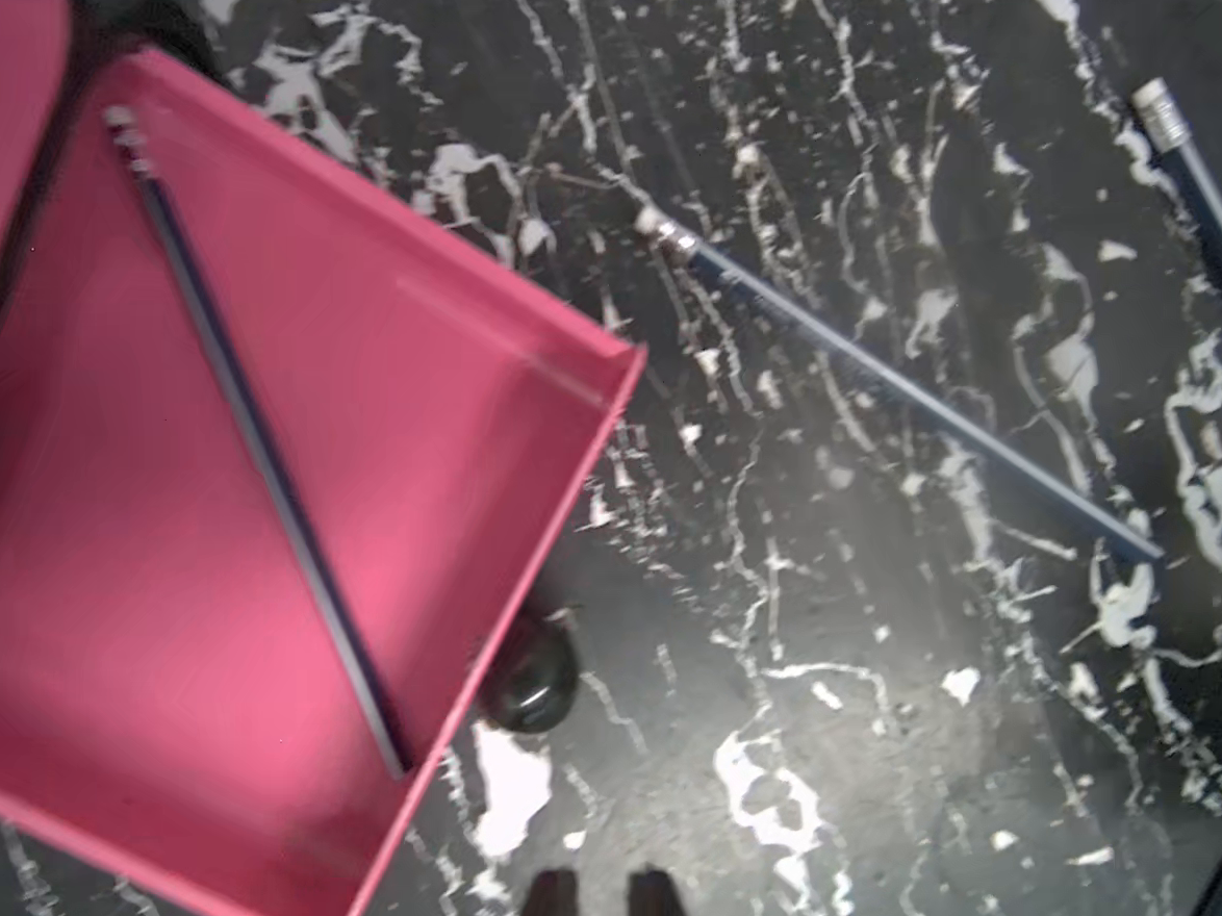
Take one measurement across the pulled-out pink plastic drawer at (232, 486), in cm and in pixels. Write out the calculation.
True size ≈ 17.0 cm
Endpoints: (51, 840), (383, 193)
Apparent size = sqrt((383 - 51)^2 + (840 - 193)^2) = 727 px
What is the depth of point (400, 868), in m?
0.219
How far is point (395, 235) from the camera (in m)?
0.178
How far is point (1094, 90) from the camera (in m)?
0.212
